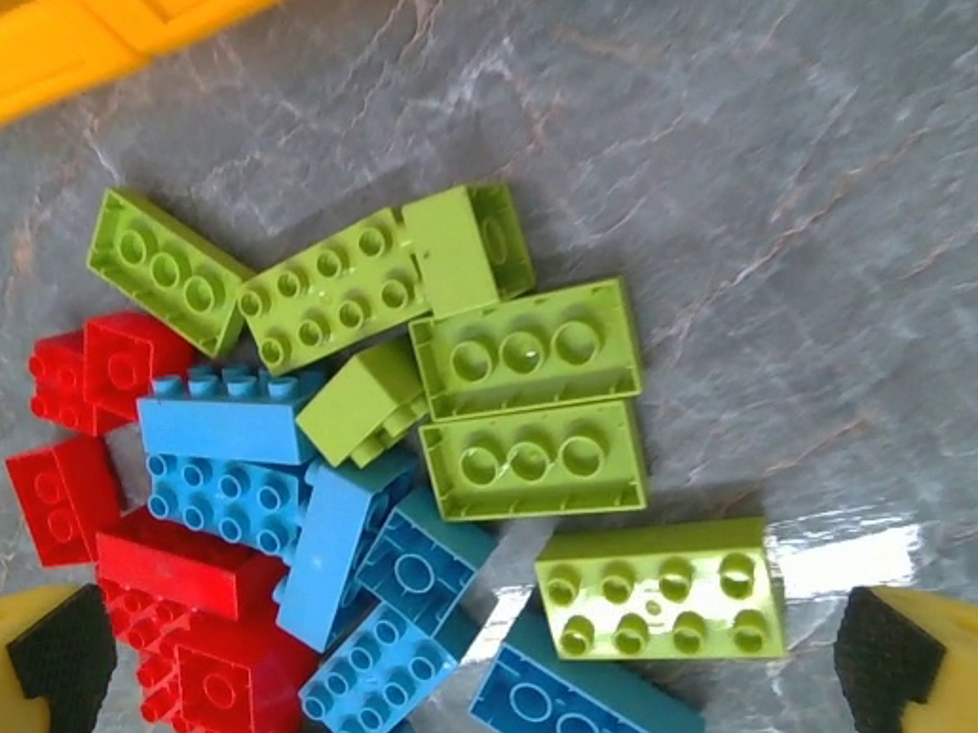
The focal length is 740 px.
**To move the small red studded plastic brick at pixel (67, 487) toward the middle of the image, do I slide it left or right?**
Right.

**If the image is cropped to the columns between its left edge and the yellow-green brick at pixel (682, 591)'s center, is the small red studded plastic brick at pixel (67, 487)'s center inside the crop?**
Yes.

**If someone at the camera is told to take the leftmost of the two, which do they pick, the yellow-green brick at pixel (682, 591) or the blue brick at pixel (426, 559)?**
The blue brick.

